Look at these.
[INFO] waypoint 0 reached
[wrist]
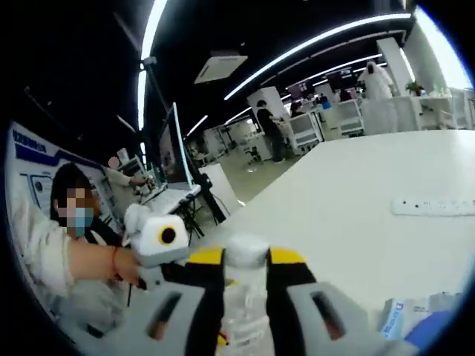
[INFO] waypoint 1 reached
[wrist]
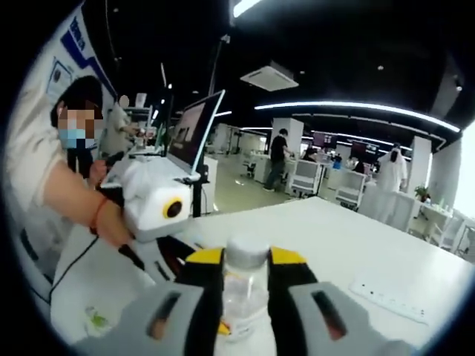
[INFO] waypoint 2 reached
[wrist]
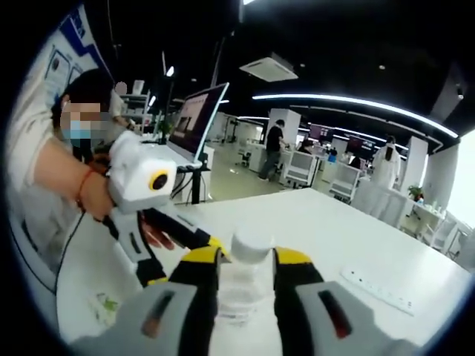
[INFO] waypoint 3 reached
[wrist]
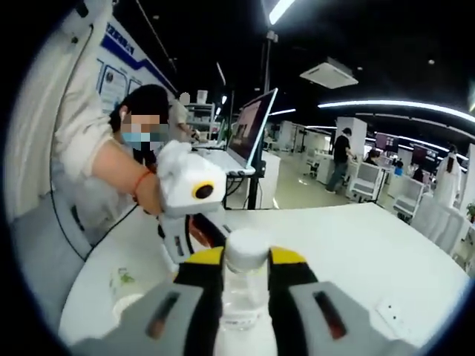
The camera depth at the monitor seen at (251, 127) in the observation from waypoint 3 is 48 centimetres.
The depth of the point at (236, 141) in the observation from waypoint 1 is 571 centimetres.
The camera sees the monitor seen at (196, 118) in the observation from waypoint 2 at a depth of 45 centimetres.
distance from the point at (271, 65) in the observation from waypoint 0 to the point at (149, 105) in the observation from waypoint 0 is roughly 335 centimetres
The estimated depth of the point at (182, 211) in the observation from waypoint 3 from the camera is 17 centimetres.
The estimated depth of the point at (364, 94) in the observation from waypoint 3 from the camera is 266 centimetres.
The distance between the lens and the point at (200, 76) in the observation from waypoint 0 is 252 centimetres.
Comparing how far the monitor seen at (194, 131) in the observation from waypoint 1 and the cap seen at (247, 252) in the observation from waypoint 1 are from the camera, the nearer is the cap.
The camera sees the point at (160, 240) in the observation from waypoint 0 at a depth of 16 centimetres.
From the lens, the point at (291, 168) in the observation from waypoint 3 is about 480 centimetres away.
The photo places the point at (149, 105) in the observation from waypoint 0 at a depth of 302 centimetres.
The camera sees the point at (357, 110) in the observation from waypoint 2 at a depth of 359 centimetres.
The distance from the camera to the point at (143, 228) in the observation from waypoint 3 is 34 centimetres.
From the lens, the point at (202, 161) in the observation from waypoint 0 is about 555 centimetres away.
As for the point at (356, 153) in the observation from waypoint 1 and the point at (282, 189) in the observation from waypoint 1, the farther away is the point at (282, 189) in the observation from waypoint 1.
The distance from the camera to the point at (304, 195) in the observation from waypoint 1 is 297 centimetres.
